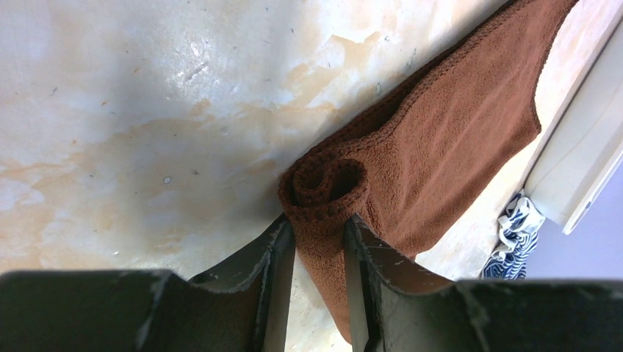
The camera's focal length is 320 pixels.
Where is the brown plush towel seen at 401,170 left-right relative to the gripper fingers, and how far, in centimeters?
4.7 cm right
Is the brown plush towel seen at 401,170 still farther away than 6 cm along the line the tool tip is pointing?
nope
